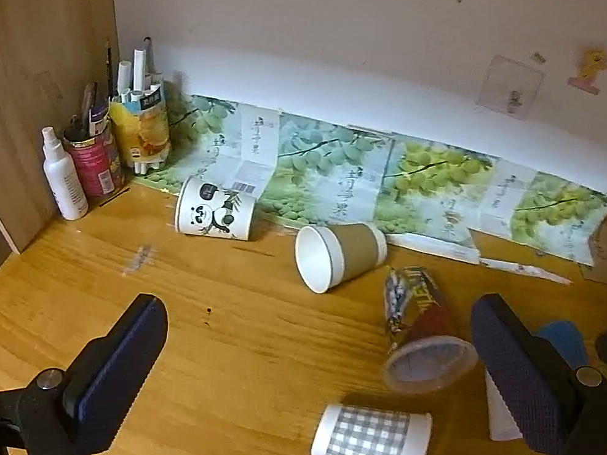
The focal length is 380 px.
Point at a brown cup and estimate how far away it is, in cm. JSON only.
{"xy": [338, 255], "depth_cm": 37.6}
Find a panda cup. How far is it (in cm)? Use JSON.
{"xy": [215, 215], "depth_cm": 41.3}
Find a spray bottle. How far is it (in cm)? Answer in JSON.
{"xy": [63, 176], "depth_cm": 39.8}
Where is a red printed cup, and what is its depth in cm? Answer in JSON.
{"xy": [421, 343], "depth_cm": 27.9}
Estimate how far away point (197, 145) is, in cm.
57.8
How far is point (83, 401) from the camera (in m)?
0.061
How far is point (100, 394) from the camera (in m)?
0.067
